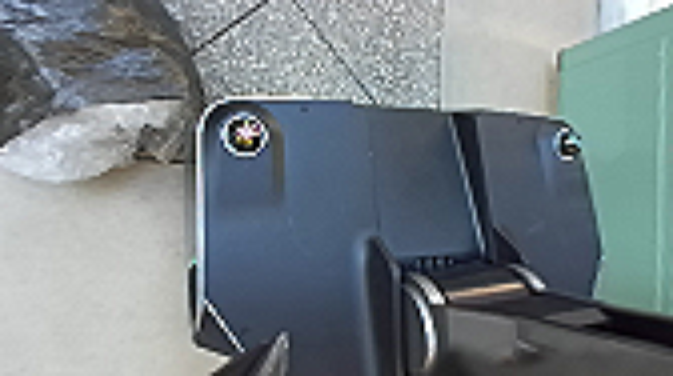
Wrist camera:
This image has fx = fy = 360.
Of the point at (434,266) and the trash bag @ (94,62), is the latter farther from the camera? (Y/N) Answer: N
Report the depth value at the point at (354,246). (Unit: cm) A rough figure will do. Answer: 47 centimetres
Please compute the straight-line distance between the point at (574,190) and the base plate @ (302,210). (Unit: cm) A rough figure will do. Answer: 52 centimetres
Relative to the camera, is the base plate @ (302,210) nearer than the point at (406,254)? (Y/N) Answer: Y
Which has the lower depth value, the point at (574,190) or the point at (430,258)? Answer: The point at (430,258)
What distance is there between the point at (282,254) and the trash bag @ (94,62)? (Unit: cm) A rough figure will do. Answer: 33 centimetres
